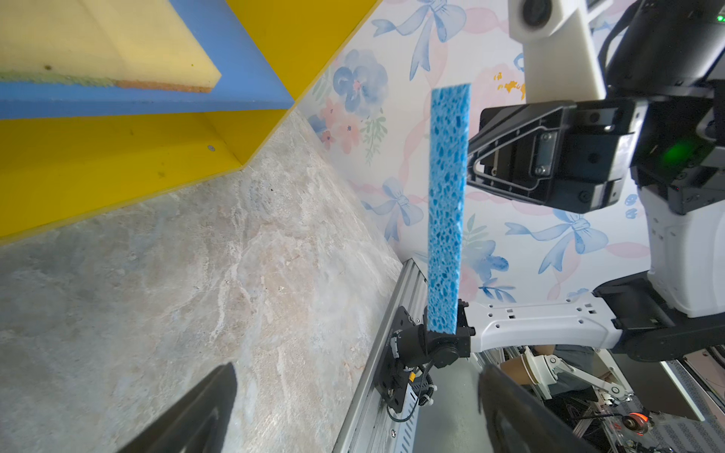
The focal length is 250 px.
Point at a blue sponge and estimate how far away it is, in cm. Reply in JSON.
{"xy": [449, 99], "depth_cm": 10.5}
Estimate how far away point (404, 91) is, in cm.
62.3
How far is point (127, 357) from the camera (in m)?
0.214
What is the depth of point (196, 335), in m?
0.258
